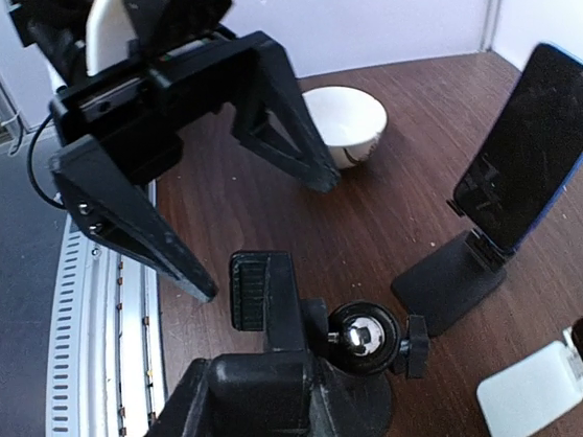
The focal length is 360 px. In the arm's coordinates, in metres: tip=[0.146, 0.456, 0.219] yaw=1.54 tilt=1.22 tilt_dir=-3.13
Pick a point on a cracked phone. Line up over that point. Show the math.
Cracked phone: at (526, 160)
Where the gripper would land: (259, 373)
Offset right in the picture ≈ 0.184 m
Offset up in the picture ≈ 0.124 m
Picture right, in the arm's axes = (cos(yaw), sin(yaw)) = (cos(1.54), sin(1.54)) = (0.031, 1.000)
Picture up, in the arm's axes = (-sin(yaw), cos(yaw)) = (-1.000, 0.031)
Move = offset right × picture right + offset up × picture up = 0.184 × (0.031, 1.000) + 0.124 × (-1.000, 0.031) = (-0.118, 0.188) m
Target = tip + move = (0.146, 0.456) + (-0.118, 0.188) = (0.028, 0.644) m
Distance to move = √((-0.118)² + 0.188²) = 0.222 m
Lined up to begin with (within 0.02 m)? 0.222 ≥ 0.02, so no
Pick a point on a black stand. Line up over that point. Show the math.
Black stand: at (451, 280)
Where the gripper would land: (259, 373)
Offset right in the picture ≈ 0.167 m
Offset up in the picture ≈ 0.121 m
Picture right, in the arm's axes = (cos(yaw), sin(yaw)) = (cos(1.54), sin(1.54)) = (0.031, 1.000)
Picture up, in the arm's axes = (-sin(yaw), cos(yaw)) = (-1.000, 0.031)
Move = offset right × picture right + offset up × picture up = 0.167 × (0.031, 1.000) + 0.121 × (-1.000, 0.031) = (-0.116, 0.171) m
Target = tip + move = (0.146, 0.456) + (-0.116, 0.171) = (0.030, 0.627) m
Distance to move = √((-0.116)² + 0.171²) = 0.207 m
Lined up to begin with (within 0.02 m)? 0.207 ≥ 0.02, so no
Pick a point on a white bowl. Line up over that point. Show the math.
White bowl: at (349, 118)
Where the gripper would land: (259, 373)
Offset right in the picture ≈ 0.102 m
Offset up in the picture ≈ 0.346 m
Picture right, in the arm's axes = (cos(yaw), sin(yaw)) = (cos(1.54), sin(1.54)) = (0.031, 1.000)
Picture up, in the arm's axes = (-sin(yaw), cos(yaw)) = (-1.000, 0.031)
Move = offset right × picture right + offset up × picture up = 0.102 × (0.031, 1.000) + 0.346 × (-1.000, 0.031) = (-0.343, 0.113) m
Target = tip + move = (0.146, 0.456) + (-0.343, 0.113) = (-0.197, 0.569) m
Distance to move = √((-0.343)² + 0.113²) = 0.361 m
Lined up to begin with (within 0.02 m)? 0.361 ≥ 0.02, so no
